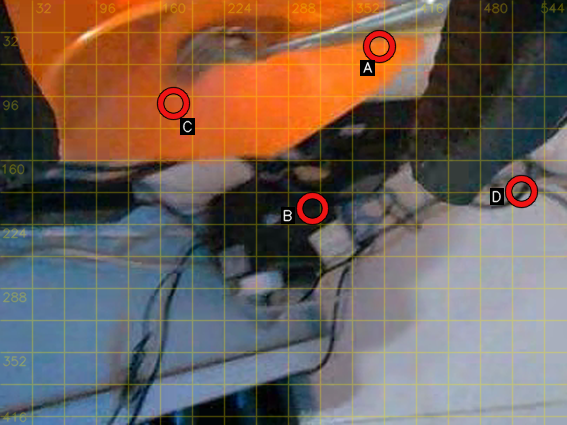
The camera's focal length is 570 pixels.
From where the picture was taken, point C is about 13.6 in away.
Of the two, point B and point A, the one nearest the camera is point A.
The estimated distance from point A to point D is 17.5 in.
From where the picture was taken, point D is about 26.5 in away.
